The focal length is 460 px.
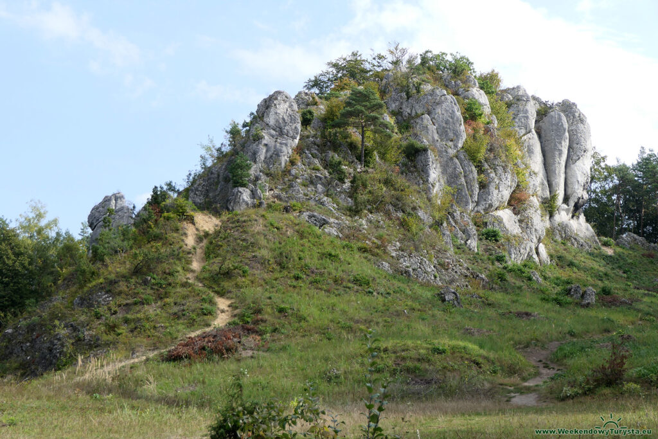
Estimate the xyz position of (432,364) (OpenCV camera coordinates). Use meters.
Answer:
(3.79, 5.28, 16.72)

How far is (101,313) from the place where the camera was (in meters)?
22.5

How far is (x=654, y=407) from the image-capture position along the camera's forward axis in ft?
31.1

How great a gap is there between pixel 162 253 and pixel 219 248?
364cm

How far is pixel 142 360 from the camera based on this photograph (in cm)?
1877

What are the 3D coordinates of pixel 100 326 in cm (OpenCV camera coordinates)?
(-1083, 506, 2169)

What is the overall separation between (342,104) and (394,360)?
1256 inches

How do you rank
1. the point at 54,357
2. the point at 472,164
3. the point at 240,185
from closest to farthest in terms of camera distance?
the point at 54,357 → the point at 240,185 → the point at 472,164

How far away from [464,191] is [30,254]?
37.2m

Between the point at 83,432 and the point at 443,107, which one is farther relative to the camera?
the point at 443,107

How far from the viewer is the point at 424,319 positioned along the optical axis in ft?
78.6

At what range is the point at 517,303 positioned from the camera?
2975 centimetres

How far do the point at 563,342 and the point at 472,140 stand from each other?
100ft

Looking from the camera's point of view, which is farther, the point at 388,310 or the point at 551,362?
the point at 388,310

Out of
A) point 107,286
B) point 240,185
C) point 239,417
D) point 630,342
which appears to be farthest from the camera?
point 240,185

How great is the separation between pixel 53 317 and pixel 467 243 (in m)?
30.7

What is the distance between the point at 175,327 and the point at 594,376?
56.8ft

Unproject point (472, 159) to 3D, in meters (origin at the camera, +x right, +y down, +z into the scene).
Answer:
(14.63, -6.09, 46.59)

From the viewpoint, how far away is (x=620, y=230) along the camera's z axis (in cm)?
7056

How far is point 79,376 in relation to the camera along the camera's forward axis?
17.0 meters

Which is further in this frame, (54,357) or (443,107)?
(443,107)

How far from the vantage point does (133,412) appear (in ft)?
38.1

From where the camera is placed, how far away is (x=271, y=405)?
7836mm
